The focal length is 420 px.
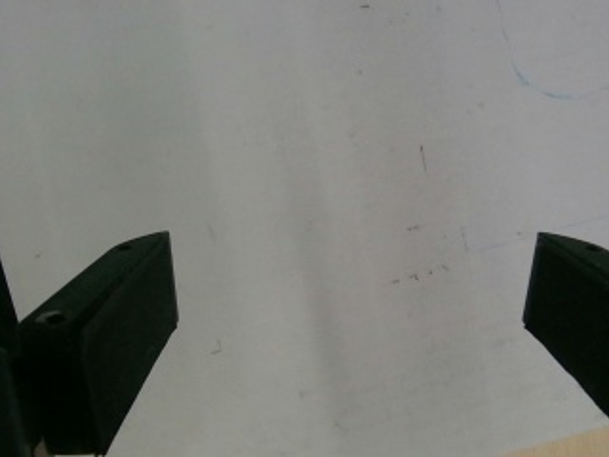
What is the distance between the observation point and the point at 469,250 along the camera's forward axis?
9.24 inches

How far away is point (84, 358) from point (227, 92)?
188 millimetres

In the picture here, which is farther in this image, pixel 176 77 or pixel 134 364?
pixel 176 77

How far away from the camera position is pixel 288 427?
9.18 inches

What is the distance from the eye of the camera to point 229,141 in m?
0.227

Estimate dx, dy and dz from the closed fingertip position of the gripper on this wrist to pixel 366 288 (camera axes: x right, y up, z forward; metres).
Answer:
(0.024, -0.027, 0.120)

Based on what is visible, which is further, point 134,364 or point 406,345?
point 406,345

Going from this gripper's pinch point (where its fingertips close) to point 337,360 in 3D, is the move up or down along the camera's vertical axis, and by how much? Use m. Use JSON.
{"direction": "down", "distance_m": 0.068}

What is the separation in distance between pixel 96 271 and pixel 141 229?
15.6 centimetres

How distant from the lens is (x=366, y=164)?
230mm

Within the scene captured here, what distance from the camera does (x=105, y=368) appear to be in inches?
2.72

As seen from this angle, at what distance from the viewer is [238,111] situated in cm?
22.6

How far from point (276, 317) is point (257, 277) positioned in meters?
0.025

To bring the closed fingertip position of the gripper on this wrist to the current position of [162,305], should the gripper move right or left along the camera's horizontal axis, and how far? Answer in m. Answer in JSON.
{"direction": "left", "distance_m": 0.042}

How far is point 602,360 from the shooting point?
75 millimetres

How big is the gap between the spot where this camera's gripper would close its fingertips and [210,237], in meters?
0.131

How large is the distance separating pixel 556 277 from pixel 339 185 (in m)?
0.151

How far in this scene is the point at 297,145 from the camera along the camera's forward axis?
22.8cm

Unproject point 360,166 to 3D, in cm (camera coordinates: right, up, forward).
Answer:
(3.1, 3.4, 23.0)

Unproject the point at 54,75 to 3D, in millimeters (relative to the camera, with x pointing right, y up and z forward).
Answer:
(-133, 82, 221)

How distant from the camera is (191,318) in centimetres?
22.9

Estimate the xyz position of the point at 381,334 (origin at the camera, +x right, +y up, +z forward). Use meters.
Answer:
(0.044, -0.060, 0.234)

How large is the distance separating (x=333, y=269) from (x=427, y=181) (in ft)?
0.237

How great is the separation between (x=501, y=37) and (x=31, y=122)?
26.3 centimetres
